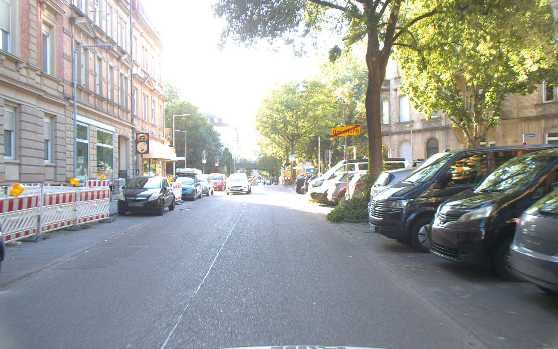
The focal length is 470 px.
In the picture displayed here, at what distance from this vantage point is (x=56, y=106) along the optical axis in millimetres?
20979

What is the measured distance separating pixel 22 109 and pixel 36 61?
2303mm

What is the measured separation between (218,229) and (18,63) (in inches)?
419

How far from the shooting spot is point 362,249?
9764 mm

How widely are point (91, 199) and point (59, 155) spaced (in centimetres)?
816

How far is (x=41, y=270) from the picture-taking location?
8.29m

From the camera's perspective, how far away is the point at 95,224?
14.9 meters

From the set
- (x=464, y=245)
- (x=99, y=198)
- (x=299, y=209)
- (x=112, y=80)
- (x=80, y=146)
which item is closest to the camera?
(x=464, y=245)

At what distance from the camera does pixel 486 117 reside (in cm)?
3295

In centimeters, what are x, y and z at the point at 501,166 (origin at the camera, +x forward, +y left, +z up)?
(807, -375, 8)

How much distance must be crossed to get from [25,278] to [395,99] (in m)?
36.6

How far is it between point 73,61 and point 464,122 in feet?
77.3

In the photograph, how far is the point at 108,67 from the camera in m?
27.9

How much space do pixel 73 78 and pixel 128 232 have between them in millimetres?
12516

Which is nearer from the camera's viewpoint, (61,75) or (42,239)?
(42,239)

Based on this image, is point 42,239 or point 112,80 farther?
point 112,80

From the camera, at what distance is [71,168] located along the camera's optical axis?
22.3 meters

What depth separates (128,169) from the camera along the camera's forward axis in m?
32.1

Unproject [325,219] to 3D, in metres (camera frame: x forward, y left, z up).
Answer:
(15.77, -1.39, -1.52)

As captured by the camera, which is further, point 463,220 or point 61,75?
point 61,75

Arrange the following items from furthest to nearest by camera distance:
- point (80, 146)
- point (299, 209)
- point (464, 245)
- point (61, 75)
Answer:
point (80, 146) > point (61, 75) > point (299, 209) > point (464, 245)

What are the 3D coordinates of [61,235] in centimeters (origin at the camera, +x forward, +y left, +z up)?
(1253, 594, -162)

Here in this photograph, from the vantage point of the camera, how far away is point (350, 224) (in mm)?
13958
